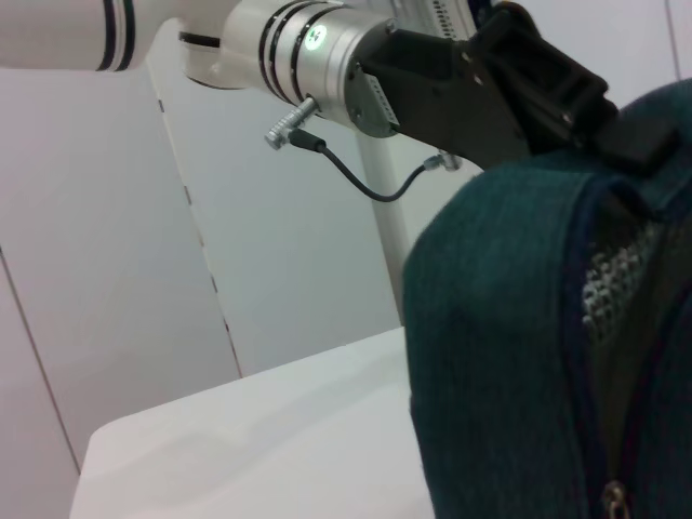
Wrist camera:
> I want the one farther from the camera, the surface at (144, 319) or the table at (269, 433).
Probably the surface at (144, 319).
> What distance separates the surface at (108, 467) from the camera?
It's roughly 583 millimeters from the lens.
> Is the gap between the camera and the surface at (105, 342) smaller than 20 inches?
nope
